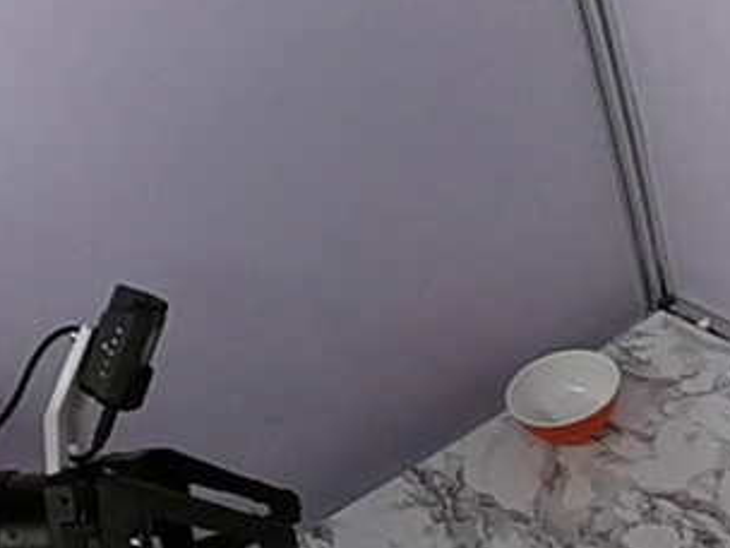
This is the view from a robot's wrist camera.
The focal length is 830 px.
Checking: how far is the spot at (488, 462) from my camera right now? ~0.834 m
Checking: how far is the spot at (411, 20) from my camera right now? ~0.789 m
Checking: how far is the spot at (231, 193) from my camera right now? ~0.775 m
Checking: how far is the spot at (450, 537) from my camera right now? ~0.760 m
Checking: how far is the spot at (661, 78) from my camera right now? ~0.815 m
